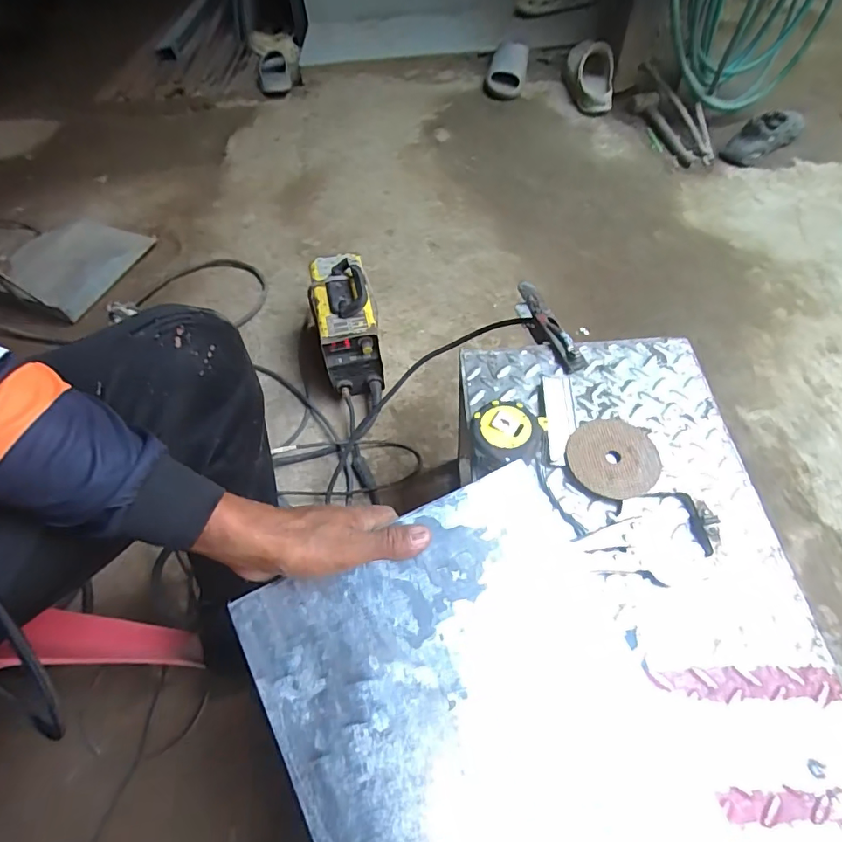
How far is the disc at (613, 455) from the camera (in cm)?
55.3
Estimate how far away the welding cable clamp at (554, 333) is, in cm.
68.0
